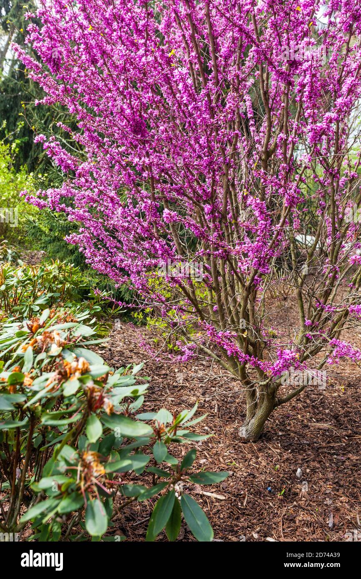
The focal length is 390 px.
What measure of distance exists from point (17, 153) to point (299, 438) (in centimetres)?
1066

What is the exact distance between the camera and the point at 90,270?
18.8ft

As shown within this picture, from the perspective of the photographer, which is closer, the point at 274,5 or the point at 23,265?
the point at 274,5

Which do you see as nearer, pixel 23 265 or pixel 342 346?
pixel 342 346

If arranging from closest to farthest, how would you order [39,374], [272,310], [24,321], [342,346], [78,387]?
[78,387] → [39,374] → [24,321] → [342,346] → [272,310]

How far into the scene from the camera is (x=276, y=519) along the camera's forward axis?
89.7 inches

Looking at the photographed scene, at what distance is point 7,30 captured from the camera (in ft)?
37.7

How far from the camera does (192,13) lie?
2.48 meters

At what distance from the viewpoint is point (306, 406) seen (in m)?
3.47

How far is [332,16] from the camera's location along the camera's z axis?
2.83 m

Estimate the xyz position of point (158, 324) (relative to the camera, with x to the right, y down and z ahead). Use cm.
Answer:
(-22, 35, 388)

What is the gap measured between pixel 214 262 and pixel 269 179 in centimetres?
70

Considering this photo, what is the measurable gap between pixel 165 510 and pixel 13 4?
14.7 m

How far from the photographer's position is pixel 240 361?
9.37 feet

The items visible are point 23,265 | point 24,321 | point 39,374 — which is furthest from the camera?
point 23,265

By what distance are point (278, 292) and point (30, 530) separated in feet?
16.5

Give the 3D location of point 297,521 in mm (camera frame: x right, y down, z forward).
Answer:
(685, 1361, 2271)

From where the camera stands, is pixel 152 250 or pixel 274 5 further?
pixel 152 250

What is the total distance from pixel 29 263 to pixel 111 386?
7.14 meters

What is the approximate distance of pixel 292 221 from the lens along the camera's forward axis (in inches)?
129

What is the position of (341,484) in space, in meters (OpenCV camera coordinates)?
(1.07, 1.29, 2.58)

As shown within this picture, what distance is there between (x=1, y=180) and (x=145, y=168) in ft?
24.6

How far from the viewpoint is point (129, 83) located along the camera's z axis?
7.80ft
